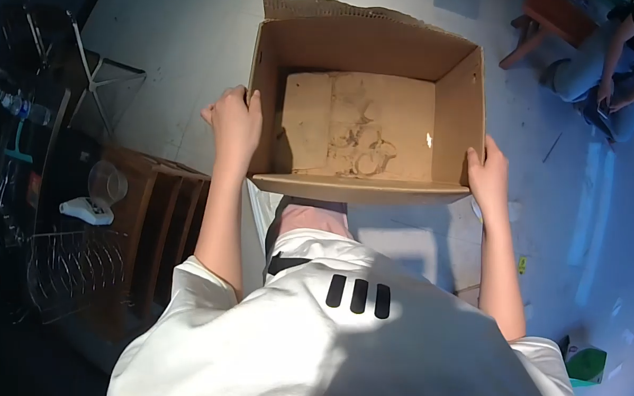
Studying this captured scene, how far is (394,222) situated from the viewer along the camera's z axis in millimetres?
1544

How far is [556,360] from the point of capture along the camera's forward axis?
1.003 feet

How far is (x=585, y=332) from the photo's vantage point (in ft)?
4.720

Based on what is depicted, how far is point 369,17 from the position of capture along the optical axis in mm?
417

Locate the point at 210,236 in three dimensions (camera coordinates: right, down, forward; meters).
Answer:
(-0.143, 0.054, 0.421)

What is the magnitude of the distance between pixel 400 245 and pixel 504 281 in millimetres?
1161

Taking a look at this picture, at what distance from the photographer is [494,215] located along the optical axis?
1.312 feet

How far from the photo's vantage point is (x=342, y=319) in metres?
0.264

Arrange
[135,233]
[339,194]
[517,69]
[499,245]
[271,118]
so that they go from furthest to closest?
[517,69] > [135,233] > [271,118] > [339,194] > [499,245]

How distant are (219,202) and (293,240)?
0.798 feet

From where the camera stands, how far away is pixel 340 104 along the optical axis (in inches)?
25.75

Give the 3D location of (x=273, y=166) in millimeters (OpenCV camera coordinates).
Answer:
(-90, -63, 659)

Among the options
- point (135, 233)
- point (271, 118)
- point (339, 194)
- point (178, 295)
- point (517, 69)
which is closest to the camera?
point (178, 295)

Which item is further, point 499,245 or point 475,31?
point 475,31

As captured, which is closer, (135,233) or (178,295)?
(178,295)

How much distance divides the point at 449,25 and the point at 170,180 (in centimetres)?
160.1

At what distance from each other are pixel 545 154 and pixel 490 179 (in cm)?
148.5

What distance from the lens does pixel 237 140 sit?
0.404 m

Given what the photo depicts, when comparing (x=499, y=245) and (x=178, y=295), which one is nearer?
(x=178, y=295)

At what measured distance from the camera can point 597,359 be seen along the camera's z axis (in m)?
1.302

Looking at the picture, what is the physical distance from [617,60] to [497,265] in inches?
56.77

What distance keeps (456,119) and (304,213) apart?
361 mm

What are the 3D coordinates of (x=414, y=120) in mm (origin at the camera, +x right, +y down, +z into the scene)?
(205, -162, 651)
